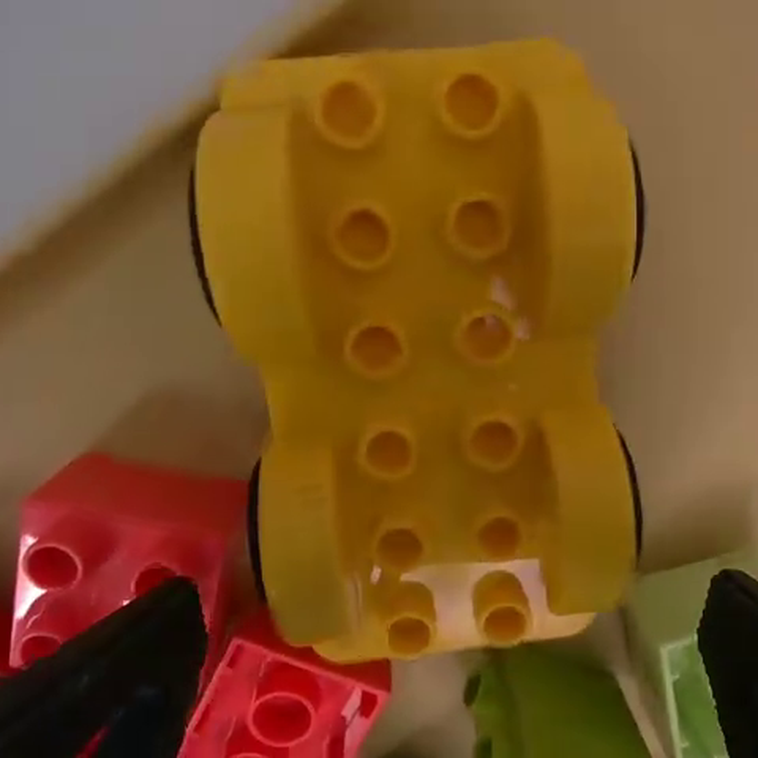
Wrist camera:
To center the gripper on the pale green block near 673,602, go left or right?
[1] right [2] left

1

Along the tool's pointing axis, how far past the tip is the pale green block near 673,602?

1.9cm

